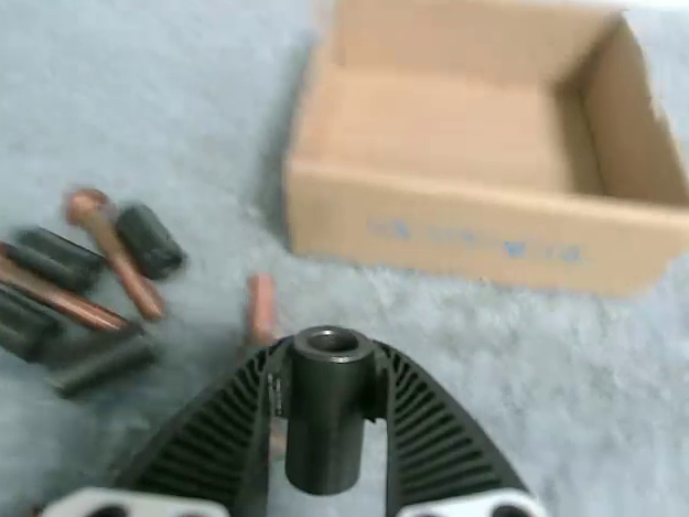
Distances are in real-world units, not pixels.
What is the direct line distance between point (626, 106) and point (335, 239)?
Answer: 15.9 cm.
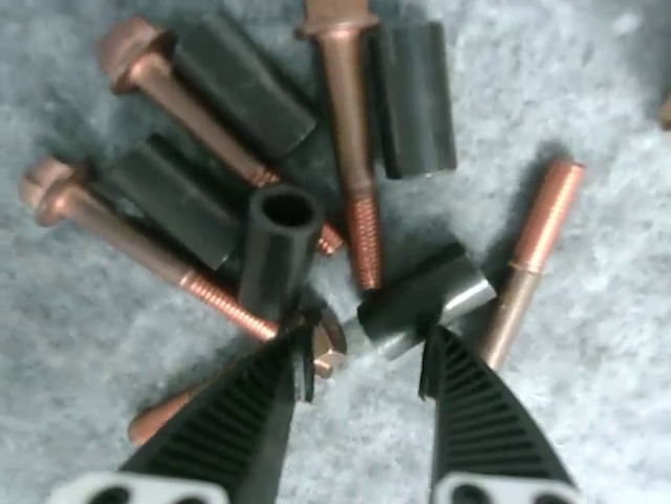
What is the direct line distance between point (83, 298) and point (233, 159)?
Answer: 6.2 cm.
